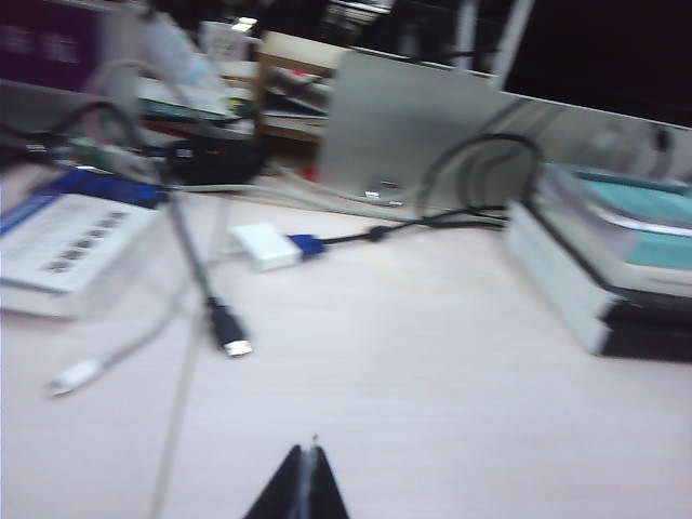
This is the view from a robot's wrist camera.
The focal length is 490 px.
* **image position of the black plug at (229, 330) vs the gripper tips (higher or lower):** higher
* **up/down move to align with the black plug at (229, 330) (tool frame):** 12.1 cm down
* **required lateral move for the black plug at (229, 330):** left
